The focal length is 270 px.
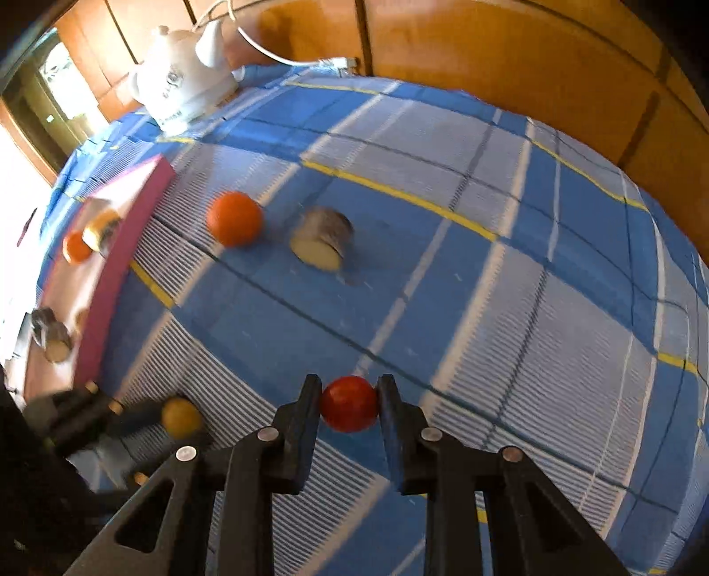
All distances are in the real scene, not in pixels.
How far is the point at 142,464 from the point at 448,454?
0.483 feet

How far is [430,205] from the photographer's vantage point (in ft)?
0.58

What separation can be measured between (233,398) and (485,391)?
0.14 metres

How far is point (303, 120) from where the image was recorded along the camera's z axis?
23.7 centimetres

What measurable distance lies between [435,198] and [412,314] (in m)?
0.09

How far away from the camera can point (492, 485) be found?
0.201 ft

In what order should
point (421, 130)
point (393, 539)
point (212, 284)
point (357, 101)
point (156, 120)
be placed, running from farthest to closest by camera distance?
point (156, 120), point (357, 101), point (421, 130), point (212, 284), point (393, 539)

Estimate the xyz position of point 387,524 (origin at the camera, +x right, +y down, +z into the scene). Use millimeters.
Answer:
(20, 109, 105)

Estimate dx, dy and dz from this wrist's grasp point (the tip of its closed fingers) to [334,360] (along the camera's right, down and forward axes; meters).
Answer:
(-0.009, -0.009, 0.015)

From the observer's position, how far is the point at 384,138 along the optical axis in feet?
0.69

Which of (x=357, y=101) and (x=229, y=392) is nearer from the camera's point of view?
(x=229, y=392)

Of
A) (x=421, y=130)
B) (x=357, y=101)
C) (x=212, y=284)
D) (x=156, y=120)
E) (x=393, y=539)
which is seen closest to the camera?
(x=393, y=539)

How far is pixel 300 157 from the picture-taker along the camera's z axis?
211mm

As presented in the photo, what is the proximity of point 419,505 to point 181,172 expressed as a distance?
1.168 feet

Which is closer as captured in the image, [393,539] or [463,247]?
[393,539]

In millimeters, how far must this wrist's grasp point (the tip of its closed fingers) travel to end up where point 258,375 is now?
54

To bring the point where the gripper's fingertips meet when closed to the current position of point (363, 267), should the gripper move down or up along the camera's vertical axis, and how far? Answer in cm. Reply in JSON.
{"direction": "up", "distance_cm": 6.2}

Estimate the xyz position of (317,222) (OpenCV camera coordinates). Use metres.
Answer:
(-0.017, -0.048, 0.145)

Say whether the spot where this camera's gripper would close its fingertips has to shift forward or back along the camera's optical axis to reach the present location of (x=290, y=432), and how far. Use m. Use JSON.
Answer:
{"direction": "back", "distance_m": 0.049}

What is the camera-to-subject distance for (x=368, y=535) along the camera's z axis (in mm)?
104

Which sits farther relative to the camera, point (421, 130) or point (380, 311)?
point (421, 130)

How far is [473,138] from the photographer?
20.1 centimetres

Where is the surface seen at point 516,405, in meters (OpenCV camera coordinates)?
(0.091, 0.052, 0.121)

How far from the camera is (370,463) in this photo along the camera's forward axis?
0.12 m

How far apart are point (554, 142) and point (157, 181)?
43.0cm

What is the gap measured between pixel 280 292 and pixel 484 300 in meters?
0.12

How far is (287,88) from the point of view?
0.928 feet
